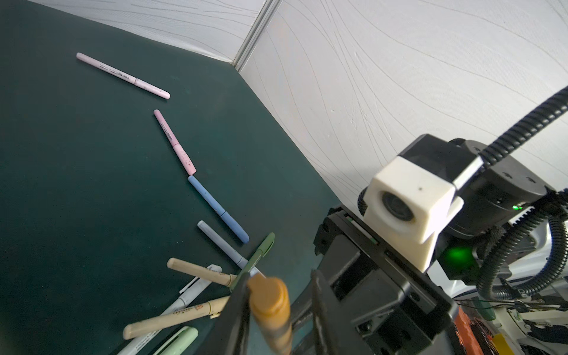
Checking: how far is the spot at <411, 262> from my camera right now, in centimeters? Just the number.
14.0
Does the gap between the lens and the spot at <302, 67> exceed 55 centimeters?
yes
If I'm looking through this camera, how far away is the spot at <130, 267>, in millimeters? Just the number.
217
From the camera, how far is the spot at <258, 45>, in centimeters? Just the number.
74.7
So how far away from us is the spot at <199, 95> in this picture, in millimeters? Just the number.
492
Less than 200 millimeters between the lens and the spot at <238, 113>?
no
